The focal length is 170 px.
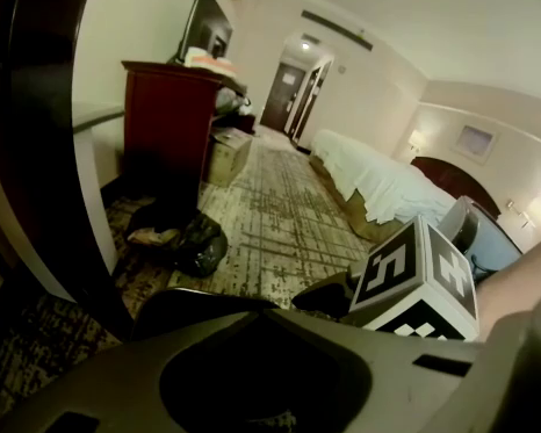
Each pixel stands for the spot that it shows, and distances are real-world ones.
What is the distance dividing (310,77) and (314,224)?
413.3 cm

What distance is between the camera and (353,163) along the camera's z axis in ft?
5.19

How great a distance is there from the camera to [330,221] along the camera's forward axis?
142.4cm

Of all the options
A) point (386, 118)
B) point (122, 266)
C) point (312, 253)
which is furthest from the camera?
point (386, 118)

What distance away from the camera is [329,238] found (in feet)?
3.97

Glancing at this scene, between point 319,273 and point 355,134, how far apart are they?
11.423ft

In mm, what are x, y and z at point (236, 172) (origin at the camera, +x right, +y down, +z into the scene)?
(-277, -362, 1386)

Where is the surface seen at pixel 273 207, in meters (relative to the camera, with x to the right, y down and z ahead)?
(0.021, -0.068, 1.274)

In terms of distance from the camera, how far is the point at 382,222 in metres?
1.16

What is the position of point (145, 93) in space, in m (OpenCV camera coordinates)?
(-0.508, -0.518, 0.539)

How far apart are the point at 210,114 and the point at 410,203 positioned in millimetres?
1353

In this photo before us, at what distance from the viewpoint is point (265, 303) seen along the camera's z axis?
0.32 metres

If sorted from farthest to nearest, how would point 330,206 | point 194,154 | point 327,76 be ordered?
point 327,76, point 330,206, point 194,154

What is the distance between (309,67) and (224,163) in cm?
427.8

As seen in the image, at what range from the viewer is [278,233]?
1042 millimetres

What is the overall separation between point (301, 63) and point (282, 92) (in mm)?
861

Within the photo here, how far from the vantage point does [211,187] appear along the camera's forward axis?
3.908 feet

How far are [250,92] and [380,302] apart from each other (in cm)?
358.5

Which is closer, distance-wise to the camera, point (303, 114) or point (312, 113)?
point (312, 113)

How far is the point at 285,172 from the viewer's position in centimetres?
202.3

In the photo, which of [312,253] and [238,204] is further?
[238,204]

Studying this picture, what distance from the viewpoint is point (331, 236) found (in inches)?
48.94

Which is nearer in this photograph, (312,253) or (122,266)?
(122,266)
